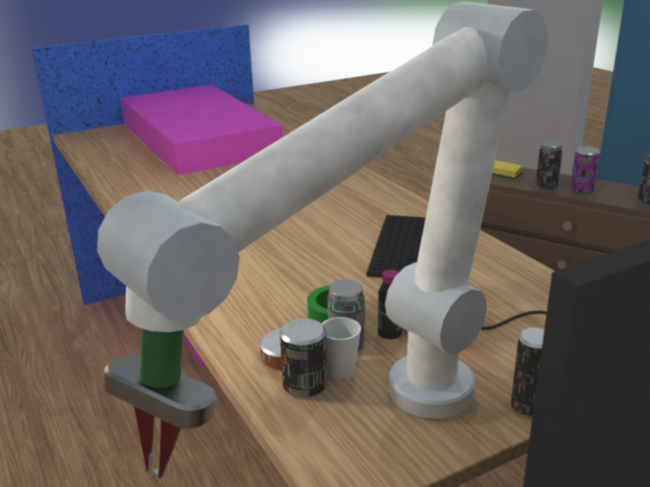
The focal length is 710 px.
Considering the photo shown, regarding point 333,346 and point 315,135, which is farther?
point 333,346

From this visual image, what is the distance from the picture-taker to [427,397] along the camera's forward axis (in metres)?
1.08

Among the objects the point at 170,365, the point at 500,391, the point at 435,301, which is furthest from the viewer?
the point at 500,391

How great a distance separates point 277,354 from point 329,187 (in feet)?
1.54

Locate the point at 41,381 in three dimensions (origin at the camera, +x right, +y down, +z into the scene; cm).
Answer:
(-93.4, 45.4, 233.5)

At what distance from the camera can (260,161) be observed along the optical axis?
763 mm

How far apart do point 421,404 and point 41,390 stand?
1.63m

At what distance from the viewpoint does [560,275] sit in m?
0.42

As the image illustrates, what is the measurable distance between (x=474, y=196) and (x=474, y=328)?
20.8 cm

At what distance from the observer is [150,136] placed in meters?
2.27

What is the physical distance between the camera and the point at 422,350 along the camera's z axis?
1.07 m

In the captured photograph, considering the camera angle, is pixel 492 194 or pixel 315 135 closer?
pixel 315 135

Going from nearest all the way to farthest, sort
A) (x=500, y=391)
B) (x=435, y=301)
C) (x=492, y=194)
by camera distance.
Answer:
1. (x=435, y=301)
2. (x=500, y=391)
3. (x=492, y=194)

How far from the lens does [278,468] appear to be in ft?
3.40

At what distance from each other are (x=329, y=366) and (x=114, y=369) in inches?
18.46

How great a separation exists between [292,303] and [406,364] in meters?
0.33

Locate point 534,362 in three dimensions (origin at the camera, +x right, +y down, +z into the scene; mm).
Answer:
(308, 175, 1043)

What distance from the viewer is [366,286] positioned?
146.5cm

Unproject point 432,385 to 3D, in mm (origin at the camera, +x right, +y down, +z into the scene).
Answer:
(167, 221, 1096)

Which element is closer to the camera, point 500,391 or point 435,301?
point 435,301

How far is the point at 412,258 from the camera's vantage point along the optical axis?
1537 millimetres

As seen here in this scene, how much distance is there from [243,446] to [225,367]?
35.13 inches

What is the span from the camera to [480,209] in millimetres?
1000
